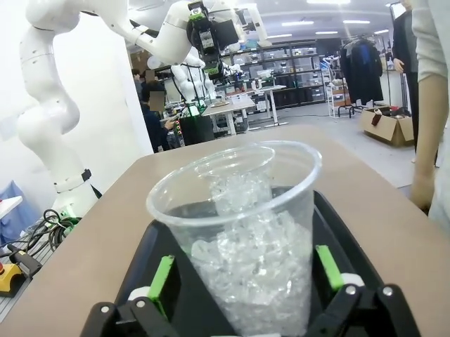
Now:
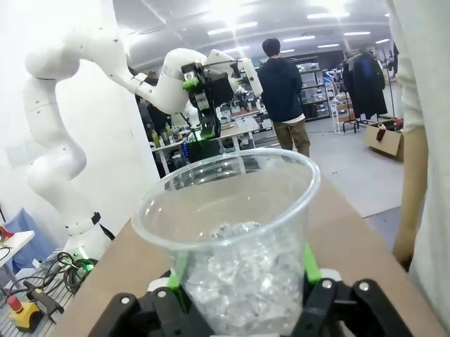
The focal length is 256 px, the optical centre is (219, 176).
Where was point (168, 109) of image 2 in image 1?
[168, 59]
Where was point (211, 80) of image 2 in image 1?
[216, 22]
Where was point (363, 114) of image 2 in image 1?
[358, 100]
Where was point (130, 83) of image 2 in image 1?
[131, 33]
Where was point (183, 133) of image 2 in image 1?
[177, 108]
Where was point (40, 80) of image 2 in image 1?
[38, 30]
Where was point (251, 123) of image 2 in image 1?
[246, 100]
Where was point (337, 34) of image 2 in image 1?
[335, 21]
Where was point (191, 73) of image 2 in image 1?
[198, 9]
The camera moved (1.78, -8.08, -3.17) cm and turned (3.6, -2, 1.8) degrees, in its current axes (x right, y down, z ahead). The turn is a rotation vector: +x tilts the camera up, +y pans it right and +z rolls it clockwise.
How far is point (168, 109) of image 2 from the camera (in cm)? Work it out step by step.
Same point in image 1: (168, 59)
Lens distortion: too large to triangulate
Estimated depth ~ 67.0 cm
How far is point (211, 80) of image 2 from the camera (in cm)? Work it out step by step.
Same point in image 1: (216, 22)
Lens distortion: too large to triangulate
Estimated depth ~ 50.0 cm
